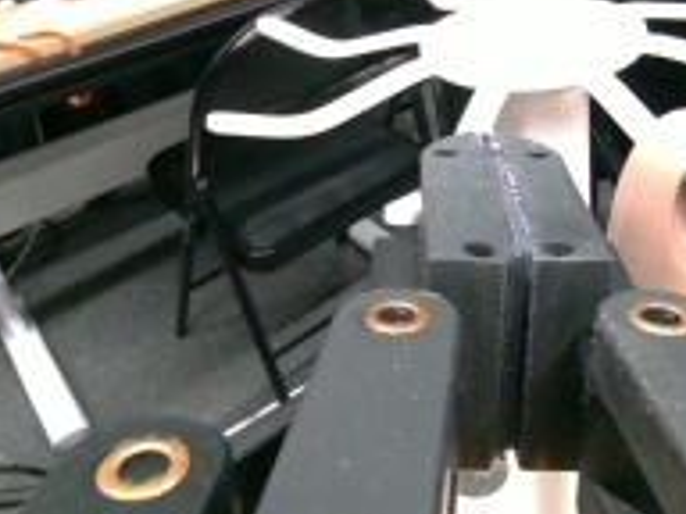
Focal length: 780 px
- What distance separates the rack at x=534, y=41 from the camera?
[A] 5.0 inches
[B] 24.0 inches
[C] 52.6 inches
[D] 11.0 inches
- A
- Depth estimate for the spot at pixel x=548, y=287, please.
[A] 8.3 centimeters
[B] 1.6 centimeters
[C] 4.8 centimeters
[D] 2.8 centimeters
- A
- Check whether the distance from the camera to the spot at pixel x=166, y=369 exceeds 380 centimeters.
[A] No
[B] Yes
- A
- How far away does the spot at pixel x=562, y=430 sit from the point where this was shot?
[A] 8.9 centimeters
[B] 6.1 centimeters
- A
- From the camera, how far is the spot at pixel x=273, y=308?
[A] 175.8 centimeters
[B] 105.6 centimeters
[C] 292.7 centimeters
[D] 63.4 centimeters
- A
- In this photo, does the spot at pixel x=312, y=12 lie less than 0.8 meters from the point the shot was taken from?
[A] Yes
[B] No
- B
